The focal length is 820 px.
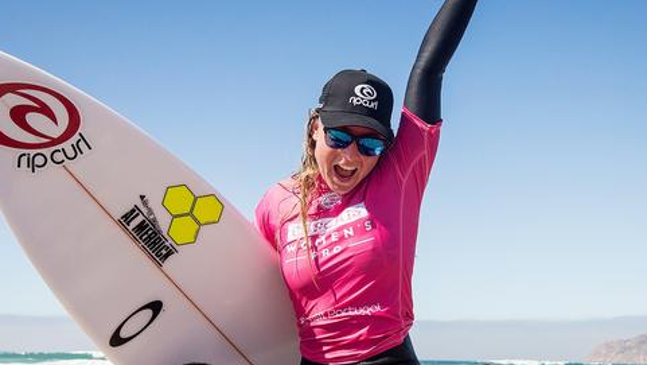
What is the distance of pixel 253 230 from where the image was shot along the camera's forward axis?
344 cm

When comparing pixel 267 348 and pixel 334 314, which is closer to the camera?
pixel 334 314

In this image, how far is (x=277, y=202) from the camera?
10.2 ft

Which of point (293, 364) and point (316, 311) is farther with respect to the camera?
point (293, 364)

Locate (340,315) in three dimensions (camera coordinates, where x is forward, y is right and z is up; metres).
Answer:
(2.71, 0.06, -0.44)

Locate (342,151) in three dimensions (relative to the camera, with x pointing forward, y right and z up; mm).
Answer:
(2764, 64, 105)

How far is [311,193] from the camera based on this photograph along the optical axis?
293cm

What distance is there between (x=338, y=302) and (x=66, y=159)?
1477 mm

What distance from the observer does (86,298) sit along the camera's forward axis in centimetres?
349

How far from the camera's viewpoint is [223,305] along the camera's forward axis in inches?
140

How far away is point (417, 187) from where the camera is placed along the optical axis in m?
2.84

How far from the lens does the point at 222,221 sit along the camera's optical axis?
3598 mm

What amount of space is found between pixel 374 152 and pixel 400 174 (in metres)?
0.12

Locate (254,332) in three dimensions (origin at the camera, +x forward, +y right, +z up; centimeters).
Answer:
(352, -29, -64)

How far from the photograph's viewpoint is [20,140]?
3.39m

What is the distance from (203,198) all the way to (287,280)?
0.90 m

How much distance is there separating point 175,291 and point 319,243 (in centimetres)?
105

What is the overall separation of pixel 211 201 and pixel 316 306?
3.57 ft

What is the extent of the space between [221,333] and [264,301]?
30 cm

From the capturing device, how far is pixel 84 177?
3.54 metres
